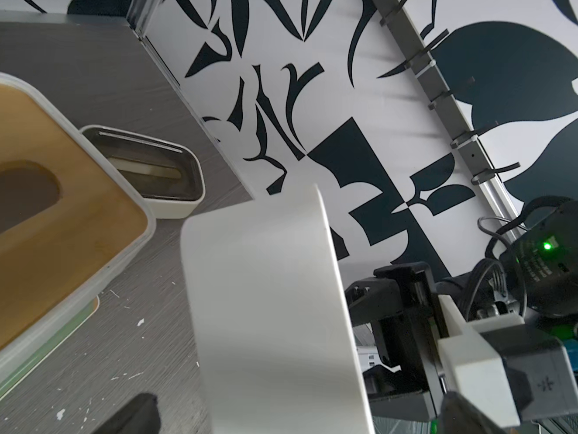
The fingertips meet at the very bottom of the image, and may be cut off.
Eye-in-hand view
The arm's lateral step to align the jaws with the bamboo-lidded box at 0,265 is 14.2 centimetres left.
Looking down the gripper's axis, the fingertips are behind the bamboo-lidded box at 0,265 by 6.1 centimetres.
